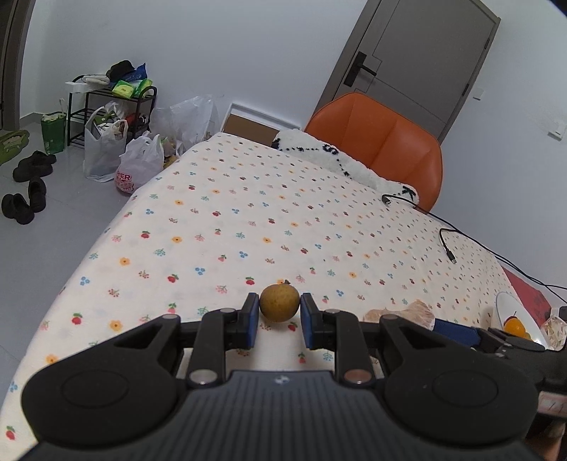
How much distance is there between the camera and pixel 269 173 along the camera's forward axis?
342 millimetres

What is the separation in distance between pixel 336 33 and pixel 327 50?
12.3 cm

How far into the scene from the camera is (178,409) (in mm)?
47

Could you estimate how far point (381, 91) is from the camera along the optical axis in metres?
1.341

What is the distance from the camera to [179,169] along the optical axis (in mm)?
268

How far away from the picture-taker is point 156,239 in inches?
7.25

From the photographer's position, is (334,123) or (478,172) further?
(478,172)

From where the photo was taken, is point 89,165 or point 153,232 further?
point 89,165

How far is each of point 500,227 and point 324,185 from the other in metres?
1.090

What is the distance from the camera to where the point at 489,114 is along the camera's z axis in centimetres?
105.7

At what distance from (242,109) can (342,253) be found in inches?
57.33

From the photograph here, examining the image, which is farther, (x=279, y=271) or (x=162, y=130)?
(x=162, y=130)

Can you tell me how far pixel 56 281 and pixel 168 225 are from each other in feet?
3.236

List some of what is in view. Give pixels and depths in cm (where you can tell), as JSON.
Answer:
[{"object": "white fluffy cushion", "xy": [354, 163], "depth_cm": 73.6}, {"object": "white plate", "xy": [505, 304]}, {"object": "small round yellow-brown fruit", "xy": [279, 301], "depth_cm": 14.4}, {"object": "orange chair", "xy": [383, 149], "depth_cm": 79.7}]

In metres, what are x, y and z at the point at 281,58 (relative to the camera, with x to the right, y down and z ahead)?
(-0.003, -1.028, 1.273)

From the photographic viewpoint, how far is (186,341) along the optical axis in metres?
0.094

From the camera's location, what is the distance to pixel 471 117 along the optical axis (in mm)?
1210

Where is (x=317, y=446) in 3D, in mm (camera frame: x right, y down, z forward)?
(7, 39, 38)
